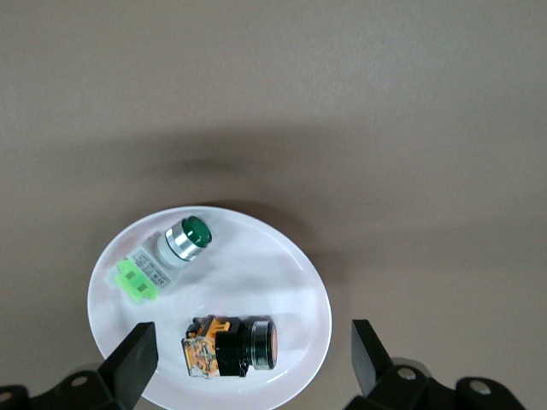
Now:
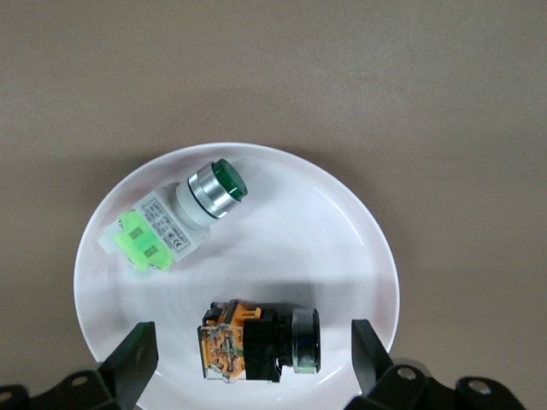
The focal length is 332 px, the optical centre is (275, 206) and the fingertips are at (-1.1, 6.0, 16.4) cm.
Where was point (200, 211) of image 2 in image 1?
[175, 257]
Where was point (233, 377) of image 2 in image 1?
[211, 374]
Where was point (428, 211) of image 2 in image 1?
[352, 243]
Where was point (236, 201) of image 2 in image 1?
[201, 248]
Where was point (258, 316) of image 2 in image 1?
[227, 329]
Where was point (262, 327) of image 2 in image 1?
[229, 338]
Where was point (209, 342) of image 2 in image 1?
[191, 350]
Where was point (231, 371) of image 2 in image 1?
[208, 370]
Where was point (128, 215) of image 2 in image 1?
[123, 263]
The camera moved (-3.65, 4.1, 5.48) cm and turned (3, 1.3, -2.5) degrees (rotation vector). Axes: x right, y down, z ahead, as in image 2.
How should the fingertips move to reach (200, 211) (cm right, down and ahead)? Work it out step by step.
Match in image 1: (175, 257)
Lens distortion: small
With the camera's turn undone = (175, 257) rotated by (-3, -1.3, 2.5) degrees = (163, 271)
Parallax in y = 271 − 211 = 60 px
Pixels from centre = 271 − 206 = 65 px
Depth = (focal length × move down − pixels from centre × move ahead) ÷ parallax = (332 × 4.1 − 65 × 5.48) ÷ 60 = (1361.2 − 356.2) ÷ 60 = 1005 ÷ 60 = 16.8 cm
Right of the camera = (x − centre x) × depth ÷ focal length = (200 − 275) × 16.8 ÷ 332 = -3.8 cm
Down from the camera = (y − centre y) × depth ÷ focal length = (211 − 206) × 16.8 ÷ 332 = 0.3 cm
From the fingertips = (right, down, depth) − fingertips = (-3.8, 0.3, 16.8) − (-1.1, 6.0, 16.4) = (-2.7, -5.7, 0.4) cm
Is that point where the fingertips would close? no
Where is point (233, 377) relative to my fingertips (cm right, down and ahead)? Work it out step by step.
Match in image 1: (211, 374)
Lens distortion: small
With the camera's turn undone = (211, 374) rotated by (-3, -1.3, 2.5) degrees = (193, 394)
Parallax in x = 193 − 233 = -40 px
Pixels from centre = 193 − 275 = -82 px
Depth = (focal length × move right − pixels from centre × move ahead) ÷ parallax = (332 × (-3.65) − (-82) × 5.48) ÷ (-40) = (-1211.8 − (-449.36)) ÷ (-40) = -762.44 ÷ (-40) = 19.1 cm
Right of the camera = (x − centre x) × depth ÷ focal length = (233 − 275) × 19.1 ÷ 332 = -2.4 cm
Down from the camera = (y − centre y) × depth ÷ focal length = (377 − 206) × 19.1 ÷ 332 = 9.8 cm
From the fingertips = (right, down, depth) − fingertips = (-2.4, 9.8, 19.1) − (-1.1, 6.0, 16.4) = (-1.3, 3.8, 2.7) cm
Is that point where the fingertips would close? no
